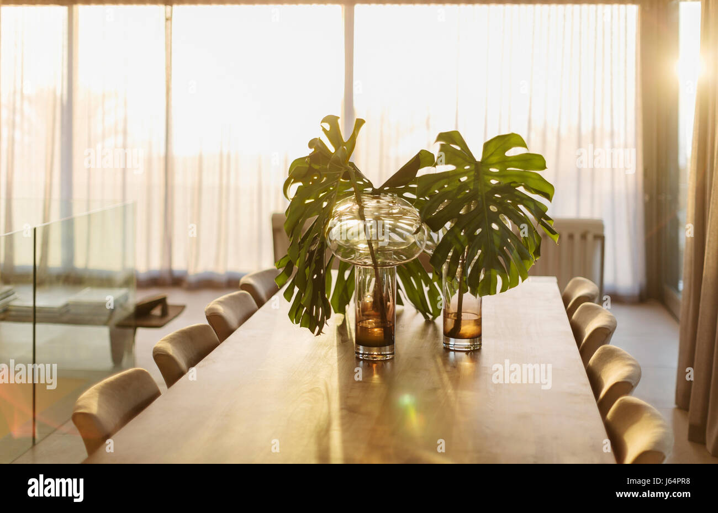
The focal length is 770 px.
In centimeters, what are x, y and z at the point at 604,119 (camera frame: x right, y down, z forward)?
(192, -107, 597)

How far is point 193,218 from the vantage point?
6410mm

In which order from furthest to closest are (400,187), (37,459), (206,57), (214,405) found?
(206,57)
(37,459)
(400,187)
(214,405)

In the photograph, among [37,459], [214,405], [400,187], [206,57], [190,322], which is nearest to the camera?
[214,405]

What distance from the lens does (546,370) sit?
6.70ft

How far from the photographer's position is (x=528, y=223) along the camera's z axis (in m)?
2.10

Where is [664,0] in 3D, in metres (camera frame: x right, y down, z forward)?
(2.30, -1.92, 5.75)

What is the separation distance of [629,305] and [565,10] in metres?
2.33

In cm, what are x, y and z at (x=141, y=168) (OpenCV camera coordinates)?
(-183, -74, 641)

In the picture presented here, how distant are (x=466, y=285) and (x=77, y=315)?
2.19 m

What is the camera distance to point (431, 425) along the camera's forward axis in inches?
64.9

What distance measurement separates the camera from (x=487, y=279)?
6.75 ft

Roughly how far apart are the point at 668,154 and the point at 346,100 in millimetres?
2556

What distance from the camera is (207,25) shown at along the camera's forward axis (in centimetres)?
627

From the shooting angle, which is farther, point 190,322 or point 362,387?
point 190,322

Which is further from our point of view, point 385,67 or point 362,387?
point 385,67

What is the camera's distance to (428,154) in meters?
2.20

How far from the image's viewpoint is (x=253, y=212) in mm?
6375

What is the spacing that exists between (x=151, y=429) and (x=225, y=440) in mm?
176

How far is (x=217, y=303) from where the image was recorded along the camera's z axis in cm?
269

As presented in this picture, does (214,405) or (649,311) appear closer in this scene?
(214,405)

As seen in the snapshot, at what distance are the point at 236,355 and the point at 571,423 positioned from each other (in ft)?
3.17
